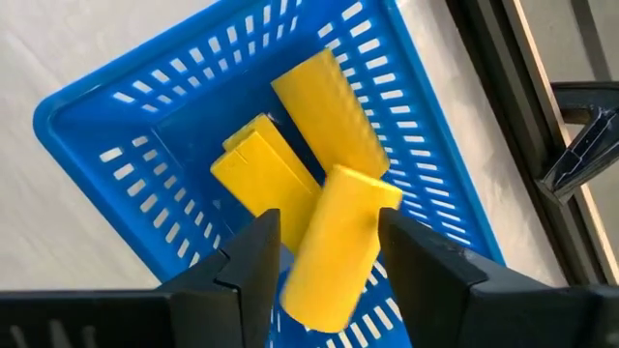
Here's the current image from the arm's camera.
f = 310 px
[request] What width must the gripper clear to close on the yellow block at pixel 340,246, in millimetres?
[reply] 27
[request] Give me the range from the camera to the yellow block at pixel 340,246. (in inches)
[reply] 4.4
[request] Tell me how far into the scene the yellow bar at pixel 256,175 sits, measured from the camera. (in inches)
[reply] 4.9
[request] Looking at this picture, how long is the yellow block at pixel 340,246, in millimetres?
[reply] 61
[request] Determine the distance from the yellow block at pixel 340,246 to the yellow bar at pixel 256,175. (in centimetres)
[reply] 4.3
